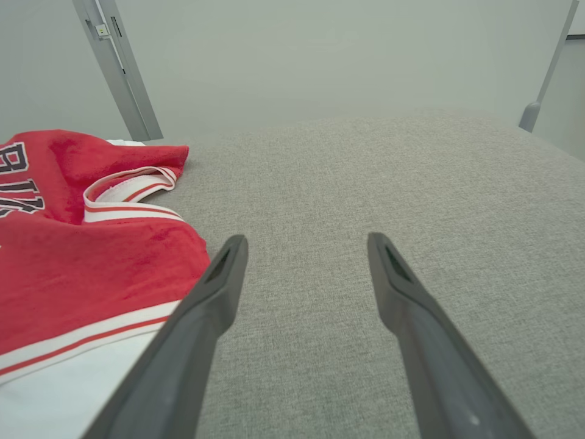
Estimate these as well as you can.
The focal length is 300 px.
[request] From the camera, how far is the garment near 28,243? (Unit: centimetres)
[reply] approximately 19.9 centimeters
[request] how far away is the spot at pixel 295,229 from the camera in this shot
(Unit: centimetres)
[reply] approximately 23.6 centimeters
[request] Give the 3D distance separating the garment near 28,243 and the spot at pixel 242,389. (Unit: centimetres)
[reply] approximately 17.4 centimeters
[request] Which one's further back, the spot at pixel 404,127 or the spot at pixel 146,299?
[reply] the spot at pixel 404,127
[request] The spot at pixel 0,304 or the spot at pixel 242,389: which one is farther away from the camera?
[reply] the spot at pixel 0,304
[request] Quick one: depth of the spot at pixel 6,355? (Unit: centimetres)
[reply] approximately 16.4 centimeters
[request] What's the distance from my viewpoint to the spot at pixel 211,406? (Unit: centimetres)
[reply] approximately 15.0 centimeters
